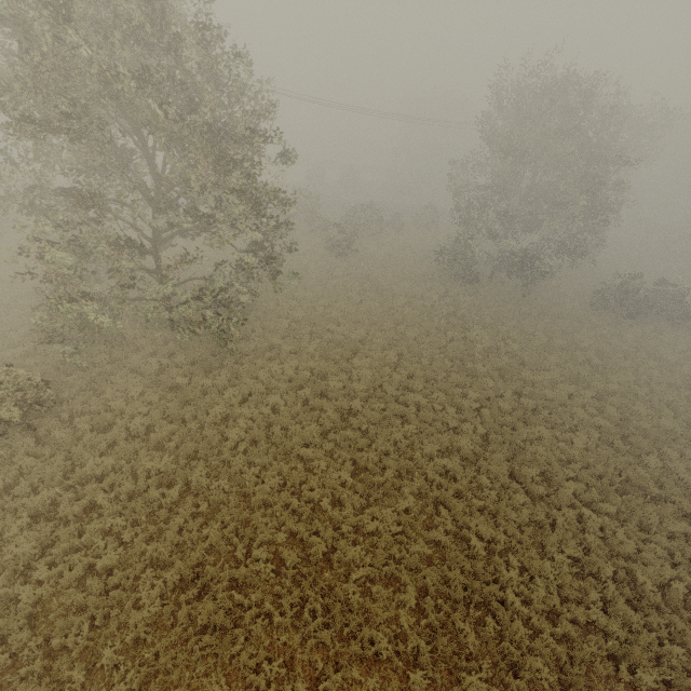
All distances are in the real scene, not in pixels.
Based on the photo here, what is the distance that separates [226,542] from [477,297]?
23.4m

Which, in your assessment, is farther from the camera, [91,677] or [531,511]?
[531,511]

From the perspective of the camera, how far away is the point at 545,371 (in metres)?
18.7

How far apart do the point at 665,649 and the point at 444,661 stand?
6.07 meters

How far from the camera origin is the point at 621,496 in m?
13.4

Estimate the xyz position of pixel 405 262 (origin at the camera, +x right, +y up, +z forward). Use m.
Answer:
(5.34, 7.36, 30.78)

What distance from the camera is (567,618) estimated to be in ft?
31.3

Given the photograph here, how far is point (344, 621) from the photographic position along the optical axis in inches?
336

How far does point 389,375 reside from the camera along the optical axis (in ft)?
56.4

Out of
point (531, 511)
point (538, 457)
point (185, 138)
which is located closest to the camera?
point (185, 138)

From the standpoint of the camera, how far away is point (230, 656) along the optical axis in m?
8.02

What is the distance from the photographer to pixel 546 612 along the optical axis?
9711 millimetres

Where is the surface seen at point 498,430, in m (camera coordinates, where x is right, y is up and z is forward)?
(6.55, -3.63, 14.80)

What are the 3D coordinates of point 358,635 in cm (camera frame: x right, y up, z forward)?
(33, -711, 847)

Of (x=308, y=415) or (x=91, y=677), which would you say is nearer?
(x=91, y=677)

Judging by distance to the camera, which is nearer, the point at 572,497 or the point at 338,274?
the point at 572,497

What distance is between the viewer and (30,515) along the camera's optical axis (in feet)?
31.3

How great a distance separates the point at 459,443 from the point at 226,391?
9.83m

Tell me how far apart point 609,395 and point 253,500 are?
1829 centimetres

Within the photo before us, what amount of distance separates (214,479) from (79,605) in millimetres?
4114

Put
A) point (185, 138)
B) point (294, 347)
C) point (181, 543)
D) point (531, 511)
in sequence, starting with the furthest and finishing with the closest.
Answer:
point (294, 347)
point (531, 511)
point (185, 138)
point (181, 543)

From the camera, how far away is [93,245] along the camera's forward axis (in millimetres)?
12328

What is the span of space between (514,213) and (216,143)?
22719 millimetres
